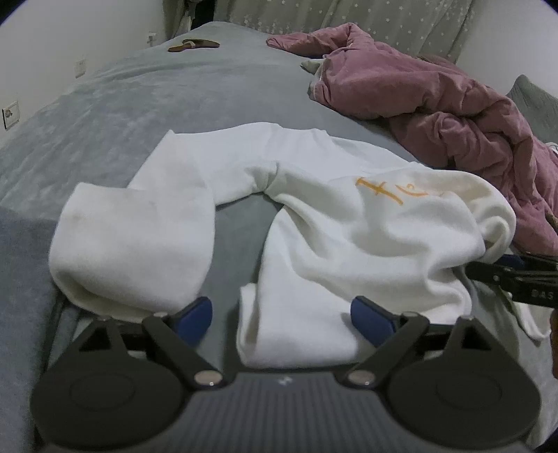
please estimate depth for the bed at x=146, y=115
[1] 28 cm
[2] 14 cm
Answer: 1
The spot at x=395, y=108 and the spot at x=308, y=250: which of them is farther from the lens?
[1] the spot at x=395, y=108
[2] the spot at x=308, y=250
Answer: 1
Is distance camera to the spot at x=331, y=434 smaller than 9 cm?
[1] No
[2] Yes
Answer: 2
